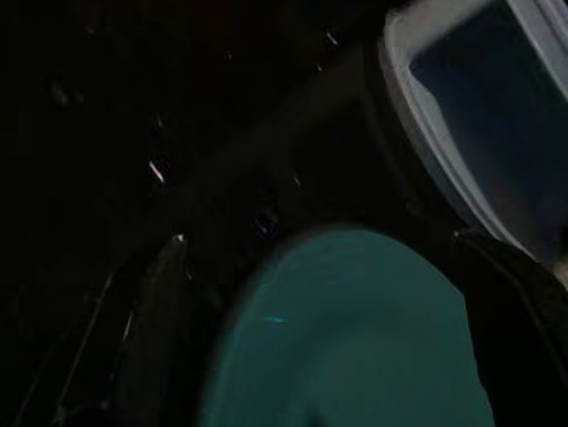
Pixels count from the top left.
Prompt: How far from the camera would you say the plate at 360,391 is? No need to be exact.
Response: 207 mm

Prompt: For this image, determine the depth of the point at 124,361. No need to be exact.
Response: 73 mm

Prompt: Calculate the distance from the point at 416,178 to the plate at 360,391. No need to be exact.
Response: 179 mm

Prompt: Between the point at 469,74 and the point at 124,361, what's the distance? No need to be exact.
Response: 380 mm

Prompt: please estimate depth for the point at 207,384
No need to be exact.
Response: 154 mm

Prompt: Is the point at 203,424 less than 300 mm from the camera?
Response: yes

